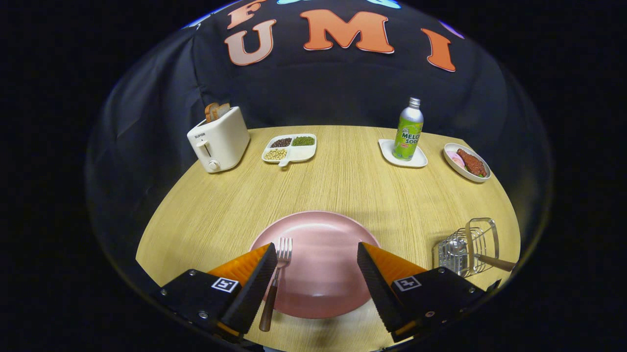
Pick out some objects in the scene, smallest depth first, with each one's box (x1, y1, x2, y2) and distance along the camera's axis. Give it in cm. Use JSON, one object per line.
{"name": "pink plate", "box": [251, 211, 380, 319], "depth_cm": 19.8}
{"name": "green soda bottle", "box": [392, 97, 424, 161], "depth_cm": 32.2}
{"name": "white toaster", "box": [187, 107, 250, 173], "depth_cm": 37.1}
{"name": "white divided dish", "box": [378, 139, 428, 168], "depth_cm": 39.6}
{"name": "white divided dish", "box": [262, 133, 317, 167], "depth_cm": 44.4}

